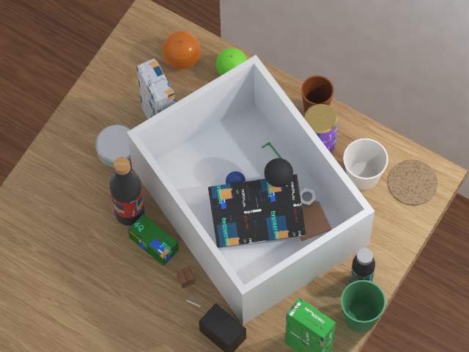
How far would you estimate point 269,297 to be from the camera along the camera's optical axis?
3418 millimetres

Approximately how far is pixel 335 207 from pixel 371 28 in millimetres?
641

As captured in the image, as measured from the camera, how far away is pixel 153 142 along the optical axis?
352.2 cm

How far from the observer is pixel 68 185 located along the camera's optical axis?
3.585 metres

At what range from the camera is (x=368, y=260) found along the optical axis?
3.366 meters

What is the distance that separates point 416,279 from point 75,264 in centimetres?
118.5

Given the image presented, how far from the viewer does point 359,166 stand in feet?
11.780

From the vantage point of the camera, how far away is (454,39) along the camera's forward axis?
3.870 meters

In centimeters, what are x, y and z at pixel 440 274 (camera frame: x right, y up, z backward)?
(51.0, -24.4, -442.5)

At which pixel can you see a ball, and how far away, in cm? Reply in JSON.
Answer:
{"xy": [278, 172], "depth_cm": 343.8}

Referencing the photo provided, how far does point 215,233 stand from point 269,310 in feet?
0.610

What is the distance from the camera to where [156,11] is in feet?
12.283

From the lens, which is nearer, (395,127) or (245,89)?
(245,89)

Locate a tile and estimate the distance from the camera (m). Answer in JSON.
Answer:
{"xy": [314, 221], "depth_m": 3.537}

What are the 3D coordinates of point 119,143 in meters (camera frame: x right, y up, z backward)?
(-0.230, 0.065, -3.583)

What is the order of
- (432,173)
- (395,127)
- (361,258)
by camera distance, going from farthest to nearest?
(395,127)
(432,173)
(361,258)

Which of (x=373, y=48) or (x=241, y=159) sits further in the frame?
(x=373, y=48)

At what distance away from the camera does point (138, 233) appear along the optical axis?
3.493 m

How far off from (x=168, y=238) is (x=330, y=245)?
0.327 metres
